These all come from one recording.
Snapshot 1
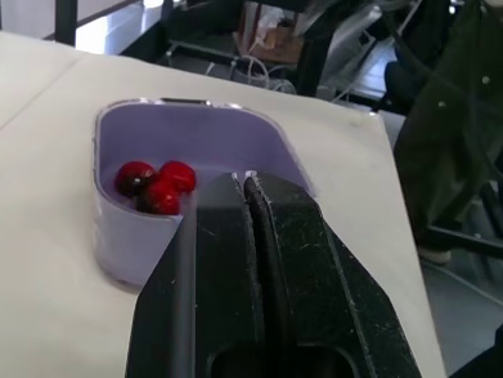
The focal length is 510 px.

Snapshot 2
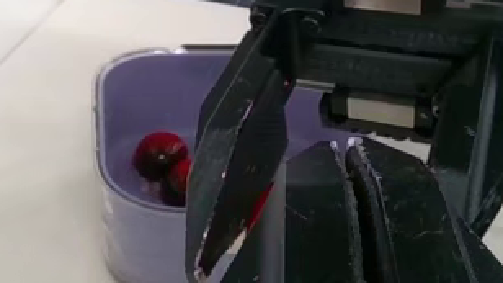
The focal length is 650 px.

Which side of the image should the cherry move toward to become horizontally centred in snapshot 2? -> right
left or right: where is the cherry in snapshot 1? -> left
